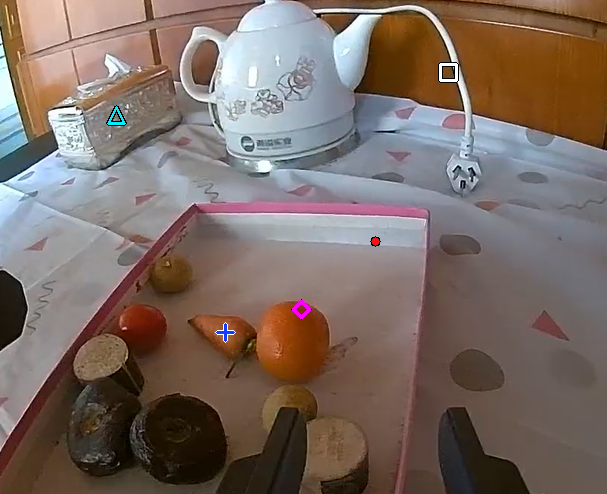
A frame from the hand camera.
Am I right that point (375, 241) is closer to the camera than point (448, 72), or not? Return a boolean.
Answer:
true
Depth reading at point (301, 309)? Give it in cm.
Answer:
22.6 cm
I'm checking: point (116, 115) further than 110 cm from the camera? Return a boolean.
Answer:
false
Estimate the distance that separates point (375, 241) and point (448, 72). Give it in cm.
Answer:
27.7 cm
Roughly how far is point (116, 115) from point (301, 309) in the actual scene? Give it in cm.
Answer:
48.0 cm
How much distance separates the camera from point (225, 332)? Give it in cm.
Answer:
24.4 cm
